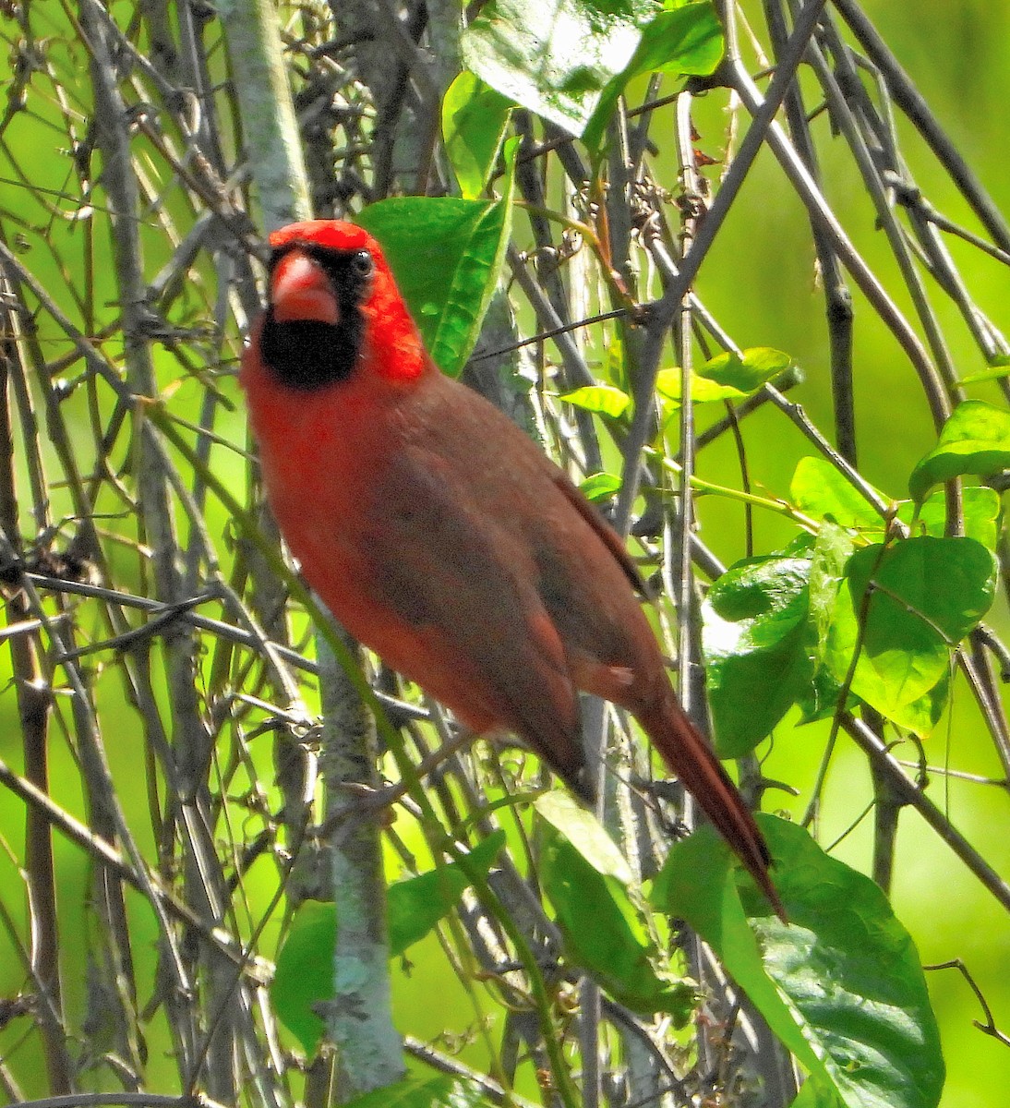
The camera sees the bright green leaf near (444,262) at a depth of 0.585 m.
